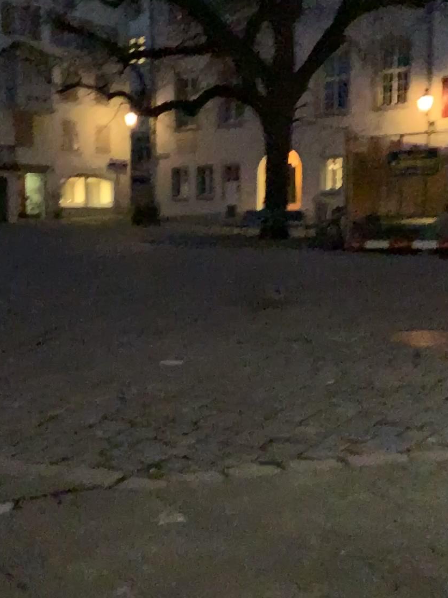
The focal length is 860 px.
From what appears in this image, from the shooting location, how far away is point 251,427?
3.38 m

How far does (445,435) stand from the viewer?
3193mm

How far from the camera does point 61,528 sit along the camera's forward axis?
224 centimetres

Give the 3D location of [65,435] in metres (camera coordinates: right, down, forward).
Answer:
(-0.61, 0.52, 3.27)

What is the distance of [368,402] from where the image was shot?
12.4 feet

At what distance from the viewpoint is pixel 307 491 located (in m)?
2.55

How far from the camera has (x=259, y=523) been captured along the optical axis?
2.26 metres

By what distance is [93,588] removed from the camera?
6.05 ft

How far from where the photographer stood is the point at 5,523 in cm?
227

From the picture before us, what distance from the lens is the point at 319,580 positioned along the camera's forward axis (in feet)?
6.21
